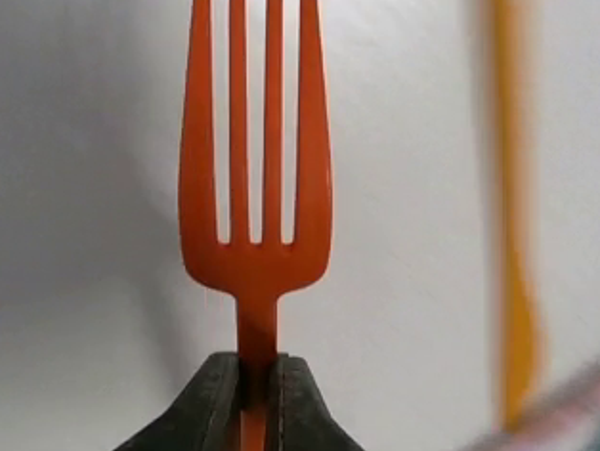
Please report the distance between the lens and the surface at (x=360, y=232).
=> about 193 millimetres
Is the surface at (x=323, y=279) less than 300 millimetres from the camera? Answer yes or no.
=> yes
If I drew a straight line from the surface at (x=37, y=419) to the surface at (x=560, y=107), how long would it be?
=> about 157 millimetres
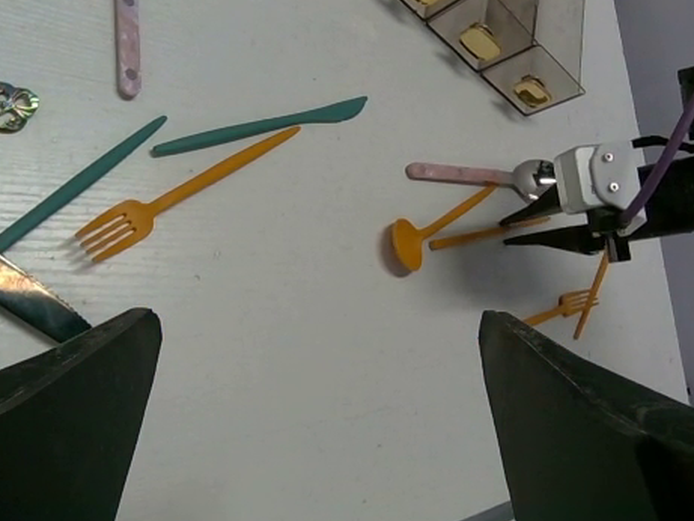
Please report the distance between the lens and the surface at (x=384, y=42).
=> about 490 millimetres
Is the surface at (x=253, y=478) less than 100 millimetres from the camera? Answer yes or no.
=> no
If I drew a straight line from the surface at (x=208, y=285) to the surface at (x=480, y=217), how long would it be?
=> about 278 millimetres
